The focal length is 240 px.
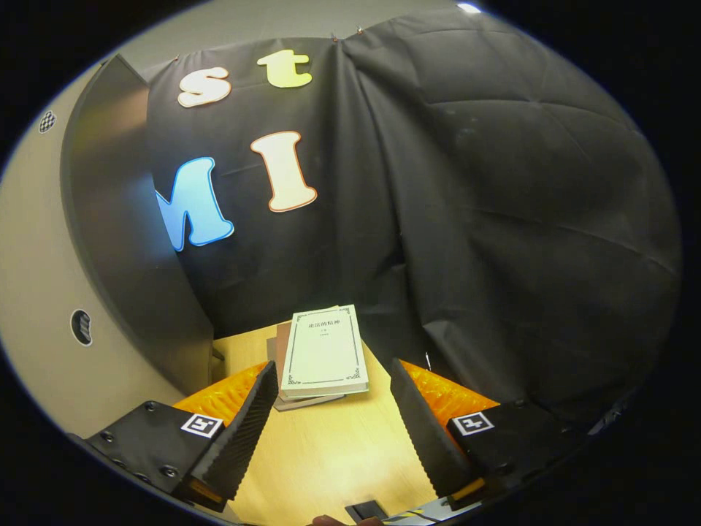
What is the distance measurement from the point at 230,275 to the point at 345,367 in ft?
1.68

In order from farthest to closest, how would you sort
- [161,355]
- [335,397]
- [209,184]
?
1. [209,184]
2. [335,397]
3. [161,355]

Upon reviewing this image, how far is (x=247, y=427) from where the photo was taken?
2.79 inches

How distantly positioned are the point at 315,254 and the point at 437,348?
55.6 centimetres

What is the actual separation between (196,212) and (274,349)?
20.42 inches

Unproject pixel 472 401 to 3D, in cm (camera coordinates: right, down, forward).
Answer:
(6.2, 7.5, 8.3)

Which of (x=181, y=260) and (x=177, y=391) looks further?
(x=181, y=260)

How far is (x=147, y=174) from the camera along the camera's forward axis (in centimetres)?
34.0

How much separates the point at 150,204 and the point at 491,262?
0.86 m

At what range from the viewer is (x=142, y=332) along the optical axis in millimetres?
223

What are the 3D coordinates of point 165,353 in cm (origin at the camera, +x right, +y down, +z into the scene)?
(-29.7, 16.8, 26.0)

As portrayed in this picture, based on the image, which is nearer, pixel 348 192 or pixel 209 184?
pixel 209 184

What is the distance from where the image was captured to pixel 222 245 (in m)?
0.65

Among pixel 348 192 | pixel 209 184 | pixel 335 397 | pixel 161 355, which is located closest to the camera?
pixel 161 355

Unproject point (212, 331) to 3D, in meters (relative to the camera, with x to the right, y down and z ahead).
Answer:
(-0.382, 0.217, 0.543)

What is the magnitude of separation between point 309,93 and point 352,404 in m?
1.13

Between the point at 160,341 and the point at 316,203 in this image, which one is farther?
the point at 316,203

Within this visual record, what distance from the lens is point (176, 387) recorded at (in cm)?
25.6

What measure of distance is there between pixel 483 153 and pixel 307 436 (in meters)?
0.86

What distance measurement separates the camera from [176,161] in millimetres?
505

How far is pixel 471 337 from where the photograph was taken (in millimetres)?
641

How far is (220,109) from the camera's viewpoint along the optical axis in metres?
0.53

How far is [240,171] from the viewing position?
0.63 metres
